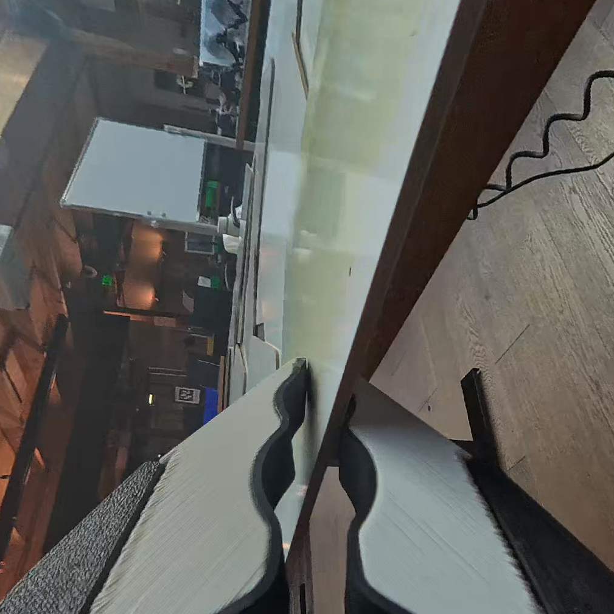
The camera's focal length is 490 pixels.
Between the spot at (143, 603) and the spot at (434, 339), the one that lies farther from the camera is the spot at (434, 339).
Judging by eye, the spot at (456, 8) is 4.2 inches from the camera.
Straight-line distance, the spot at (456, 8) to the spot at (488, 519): 3.8 inches.
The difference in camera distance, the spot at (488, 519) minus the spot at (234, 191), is -110.0 inches.
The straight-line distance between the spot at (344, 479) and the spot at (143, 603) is 2.1 inches.
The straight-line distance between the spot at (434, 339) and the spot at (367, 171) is 70.0 inches.
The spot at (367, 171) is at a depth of 4.3 inches.
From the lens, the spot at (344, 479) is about 4.1 inches away.
